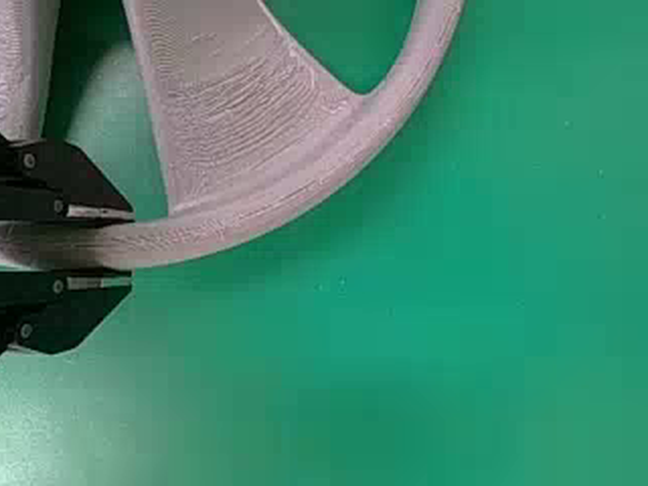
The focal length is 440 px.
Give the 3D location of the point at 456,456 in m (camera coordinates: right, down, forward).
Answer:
(0.080, 0.129, 0.264)

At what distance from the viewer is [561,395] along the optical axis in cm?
27.0

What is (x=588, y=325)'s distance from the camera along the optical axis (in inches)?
10.67

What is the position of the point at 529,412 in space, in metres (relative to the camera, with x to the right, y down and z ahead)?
(0.125, 0.103, 0.268)

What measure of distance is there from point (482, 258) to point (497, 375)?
0.235 ft

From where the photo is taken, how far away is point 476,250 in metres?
0.26

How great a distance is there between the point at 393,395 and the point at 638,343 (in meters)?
0.16

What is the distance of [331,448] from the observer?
25.6 centimetres

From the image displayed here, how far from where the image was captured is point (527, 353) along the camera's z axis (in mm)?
267

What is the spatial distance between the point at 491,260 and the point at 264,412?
6.34 inches

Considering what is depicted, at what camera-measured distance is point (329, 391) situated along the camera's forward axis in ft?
0.84

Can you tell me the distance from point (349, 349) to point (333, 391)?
0.03m

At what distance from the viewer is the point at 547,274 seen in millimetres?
268

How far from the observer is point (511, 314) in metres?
0.27

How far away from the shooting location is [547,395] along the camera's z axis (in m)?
0.27

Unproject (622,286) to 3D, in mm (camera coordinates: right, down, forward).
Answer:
(183, 27, 273)

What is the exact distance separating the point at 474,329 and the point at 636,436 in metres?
0.13

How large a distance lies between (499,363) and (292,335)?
0.13 meters
